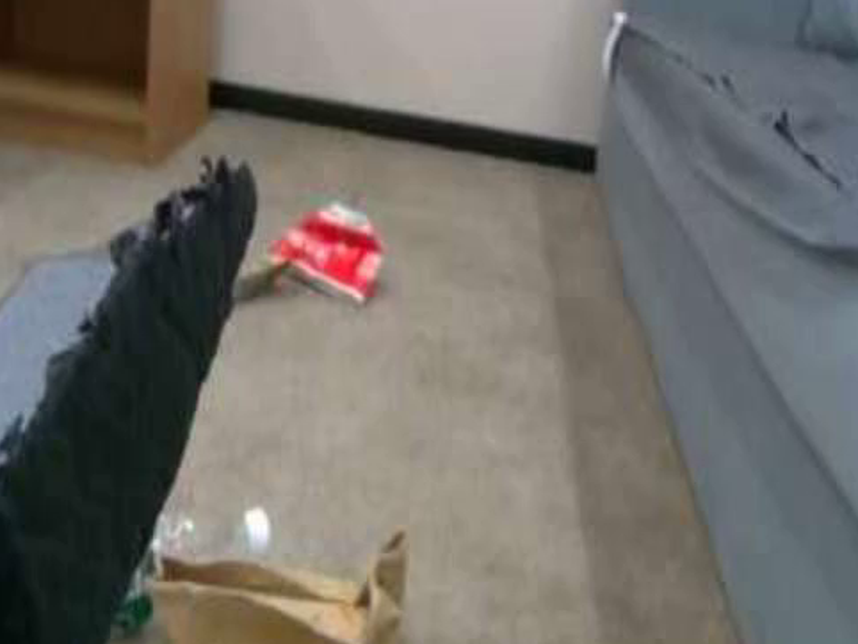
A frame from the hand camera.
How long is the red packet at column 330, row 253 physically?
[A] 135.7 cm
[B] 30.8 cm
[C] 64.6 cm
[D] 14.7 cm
D
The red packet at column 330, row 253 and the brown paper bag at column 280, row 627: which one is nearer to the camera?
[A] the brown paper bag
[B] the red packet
A
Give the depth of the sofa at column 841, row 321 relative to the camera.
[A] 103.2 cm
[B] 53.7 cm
B
